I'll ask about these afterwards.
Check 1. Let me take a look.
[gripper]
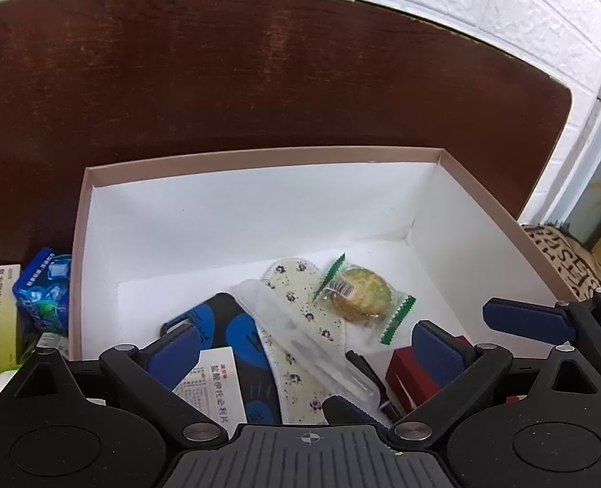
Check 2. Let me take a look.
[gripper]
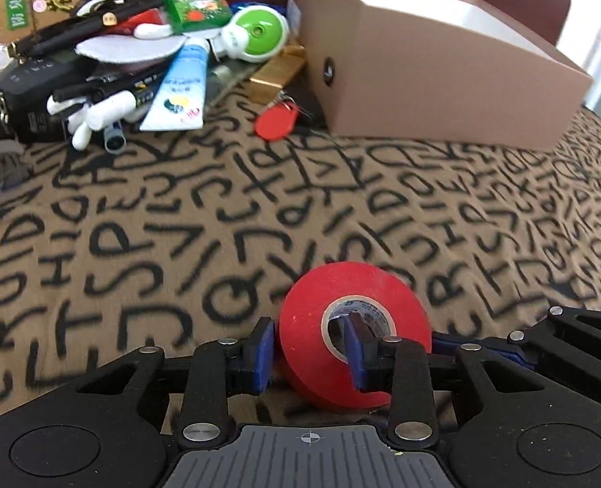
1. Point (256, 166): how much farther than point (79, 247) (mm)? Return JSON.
{"result_mm": 67}
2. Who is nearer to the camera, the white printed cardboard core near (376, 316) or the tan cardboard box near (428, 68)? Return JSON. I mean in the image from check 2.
{"result": "white printed cardboard core"}
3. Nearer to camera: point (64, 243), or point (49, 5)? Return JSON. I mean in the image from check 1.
{"result": "point (49, 5)"}
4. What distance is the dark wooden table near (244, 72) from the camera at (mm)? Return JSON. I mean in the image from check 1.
{"result_mm": 217}
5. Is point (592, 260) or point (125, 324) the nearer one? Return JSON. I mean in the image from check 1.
{"result": "point (125, 324)"}
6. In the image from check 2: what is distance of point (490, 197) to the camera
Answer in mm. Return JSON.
{"result_mm": 279}
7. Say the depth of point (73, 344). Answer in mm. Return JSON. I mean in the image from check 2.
{"result_mm": 145}
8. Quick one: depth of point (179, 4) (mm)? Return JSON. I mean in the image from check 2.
{"result_mm": 283}
